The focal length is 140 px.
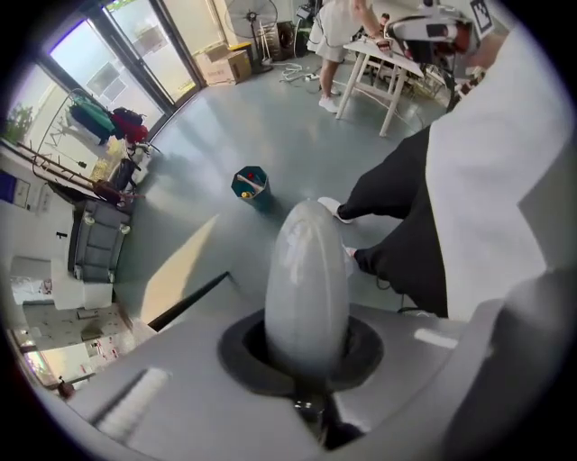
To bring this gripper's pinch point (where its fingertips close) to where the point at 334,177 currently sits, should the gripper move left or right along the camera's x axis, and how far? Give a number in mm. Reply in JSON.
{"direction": "right", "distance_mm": 349}

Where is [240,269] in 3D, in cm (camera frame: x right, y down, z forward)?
(-37.2, 30.3, 96.6)

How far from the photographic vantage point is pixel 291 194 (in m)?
1.028

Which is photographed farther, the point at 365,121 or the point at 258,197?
the point at 365,121

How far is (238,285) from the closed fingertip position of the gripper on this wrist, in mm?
999

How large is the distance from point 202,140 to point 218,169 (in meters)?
0.565

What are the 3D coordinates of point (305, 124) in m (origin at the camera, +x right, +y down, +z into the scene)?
(0.148, -1.031, 1.144)

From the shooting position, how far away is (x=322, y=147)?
1.078 meters

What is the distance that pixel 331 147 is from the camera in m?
1.073

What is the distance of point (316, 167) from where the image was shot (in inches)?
41.24

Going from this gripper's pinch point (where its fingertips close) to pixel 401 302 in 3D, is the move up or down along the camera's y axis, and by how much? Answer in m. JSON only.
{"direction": "down", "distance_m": 0.519}

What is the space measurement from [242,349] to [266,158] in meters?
1.264

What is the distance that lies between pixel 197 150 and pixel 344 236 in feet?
5.556

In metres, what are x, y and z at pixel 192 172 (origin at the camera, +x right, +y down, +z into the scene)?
(-0.991, -0.581, 1.157)

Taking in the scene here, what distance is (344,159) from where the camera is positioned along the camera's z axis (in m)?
1.041

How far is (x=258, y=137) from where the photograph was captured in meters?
1.158

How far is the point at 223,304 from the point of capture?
93.0 centimetres

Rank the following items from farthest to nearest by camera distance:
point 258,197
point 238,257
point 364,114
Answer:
point 364,114 → point 238,257 → point 258,197

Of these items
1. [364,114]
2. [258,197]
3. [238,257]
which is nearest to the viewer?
[258,197]

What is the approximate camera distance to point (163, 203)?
113.0 centimetres

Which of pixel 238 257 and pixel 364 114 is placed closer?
pixel 238 257

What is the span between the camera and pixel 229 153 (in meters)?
1.151

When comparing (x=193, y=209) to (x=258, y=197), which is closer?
(x=258, y=197)

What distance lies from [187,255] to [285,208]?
0.939 metres

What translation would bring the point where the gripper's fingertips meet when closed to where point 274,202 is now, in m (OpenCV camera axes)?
(-0.127, -0.263, 0.919)

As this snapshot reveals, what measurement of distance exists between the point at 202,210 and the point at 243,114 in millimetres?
1187

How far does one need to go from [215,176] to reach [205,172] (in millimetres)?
149
